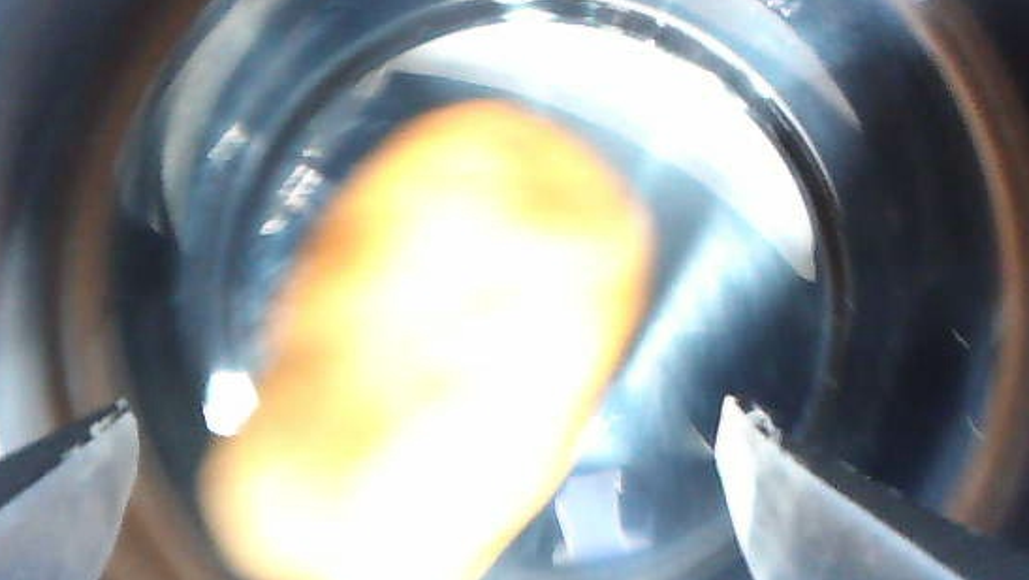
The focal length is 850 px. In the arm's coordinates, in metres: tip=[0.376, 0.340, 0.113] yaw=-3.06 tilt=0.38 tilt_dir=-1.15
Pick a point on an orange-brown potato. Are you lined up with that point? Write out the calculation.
Orange-brown potato: at (441, 351)
Where the gripper would land: (464, 395)
Error right in the image ~ -0.005 m
Error up in the image ~ 0.008 m
Image right, in the arm's axes = (cos(yaw), sin(yaw)) = (cos(-3.06), sin(-3.06)) = (-0.997, -0.082)
Image up, in the arm's axes = (-sin(yaw), cos(yaw)) = (0.082, -0.997)
Move = error right * image right + error up * image up = -0.005 * (-0.997, -0.082) + 0.008 * (0.082, -0.997) = (0.006, -0.008) m
New position = tip + move = (0.376, 0.340) + (0.006, -0.008) = (0.382, 0.332) m
Distance to move = sqrt(0.006**2 + (-0.008)**2) = 0.010 m
Lined up (within 0.02 m)? 0.010 < 0.02, so yes
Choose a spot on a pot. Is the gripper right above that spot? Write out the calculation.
Pot: at (19, 96)
Where the gripper would land: (464, 395)
Error right in the image ~ -0.082 m
Error up in the image ~ 0.055 m
Image right, in the arm's axes = (cos(yaw), sin(yaw)) = (cos(-3.06), sin(-3.06)) = (-0.997, -0.082)
Image up, in the arm's axes = (-sin(yaw), cos(yaw)) = (0.082, -0.997)
Move = error right * image right + error up * image up = -0.082 * (-0.997, -0.082) + 0.055 * (0.082, -0.997) = (0.086, -0.048) m
New position = tip + move = (0.376, 0.340) + (0.086, -0.048) = (0.462, 0.292) m
Distance to move = sqrt(0.086**2 + (-0.048)**2) = 0.098 m
Lined up (within 0.02 m)? 0.098 >= 0.02, so no
